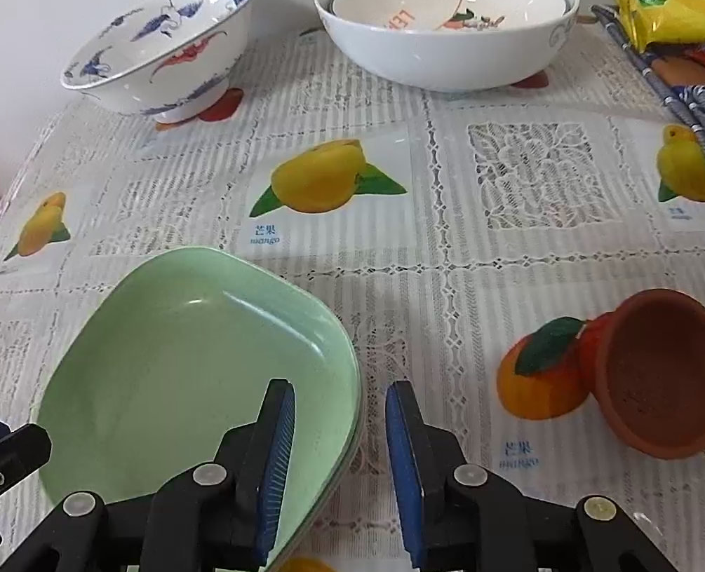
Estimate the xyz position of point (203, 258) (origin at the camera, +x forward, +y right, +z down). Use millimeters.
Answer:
(202, -73, -14)

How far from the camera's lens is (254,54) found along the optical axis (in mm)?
368

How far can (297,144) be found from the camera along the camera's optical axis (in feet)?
0.91

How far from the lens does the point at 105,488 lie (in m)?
0.17

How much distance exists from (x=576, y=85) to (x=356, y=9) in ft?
0.61

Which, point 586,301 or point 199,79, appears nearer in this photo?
point 586,301

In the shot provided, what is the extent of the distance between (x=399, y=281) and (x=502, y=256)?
0.05 meters

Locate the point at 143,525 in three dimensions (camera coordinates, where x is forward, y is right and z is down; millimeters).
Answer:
(63, -37, 43)

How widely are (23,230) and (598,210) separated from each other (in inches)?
17.15

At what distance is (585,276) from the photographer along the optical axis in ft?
0.64

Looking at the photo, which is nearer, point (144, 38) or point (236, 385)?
point (236, 385)

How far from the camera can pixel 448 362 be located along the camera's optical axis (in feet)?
0.61

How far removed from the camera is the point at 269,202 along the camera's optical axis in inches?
9.62

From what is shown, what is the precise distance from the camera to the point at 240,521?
0.217ft

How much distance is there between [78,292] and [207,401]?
5.42 inches

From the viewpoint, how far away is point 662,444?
0.413ft

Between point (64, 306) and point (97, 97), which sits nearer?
point (64, 306)

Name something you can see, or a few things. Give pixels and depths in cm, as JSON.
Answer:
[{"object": "brown clay bowl", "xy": [668, 375], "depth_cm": 15.3}]
